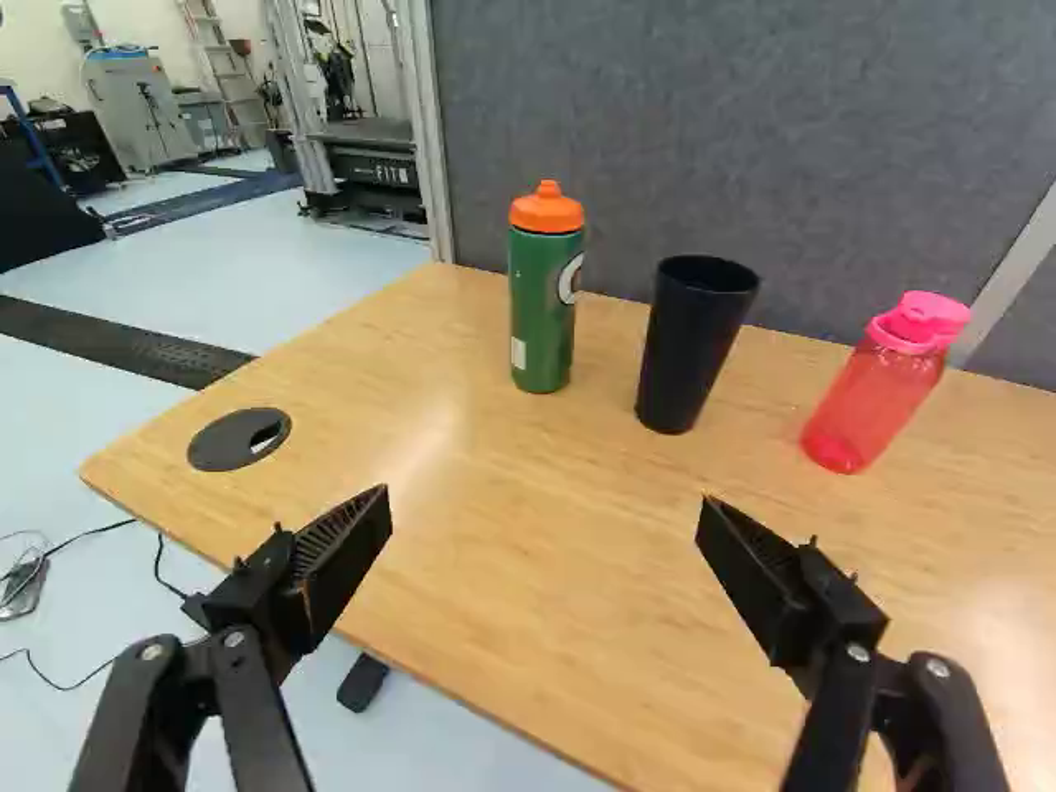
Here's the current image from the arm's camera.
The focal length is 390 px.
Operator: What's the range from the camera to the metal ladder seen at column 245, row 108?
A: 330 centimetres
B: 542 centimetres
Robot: B
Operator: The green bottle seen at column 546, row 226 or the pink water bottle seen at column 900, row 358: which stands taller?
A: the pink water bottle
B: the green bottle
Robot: B
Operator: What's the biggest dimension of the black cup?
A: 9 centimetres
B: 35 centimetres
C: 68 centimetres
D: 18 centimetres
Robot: D
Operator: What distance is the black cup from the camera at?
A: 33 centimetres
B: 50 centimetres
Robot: A
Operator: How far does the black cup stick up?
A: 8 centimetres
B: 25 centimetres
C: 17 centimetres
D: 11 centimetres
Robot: C
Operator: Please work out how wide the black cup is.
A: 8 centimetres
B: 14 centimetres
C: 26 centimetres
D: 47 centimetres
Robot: A
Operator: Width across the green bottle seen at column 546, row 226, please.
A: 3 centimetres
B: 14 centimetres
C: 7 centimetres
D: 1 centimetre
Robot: C
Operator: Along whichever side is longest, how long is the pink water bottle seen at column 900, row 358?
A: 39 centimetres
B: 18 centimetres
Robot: B
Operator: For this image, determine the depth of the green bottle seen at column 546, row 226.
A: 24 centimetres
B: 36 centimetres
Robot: B
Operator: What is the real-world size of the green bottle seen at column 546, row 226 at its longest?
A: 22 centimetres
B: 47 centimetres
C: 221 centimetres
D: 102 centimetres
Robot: A
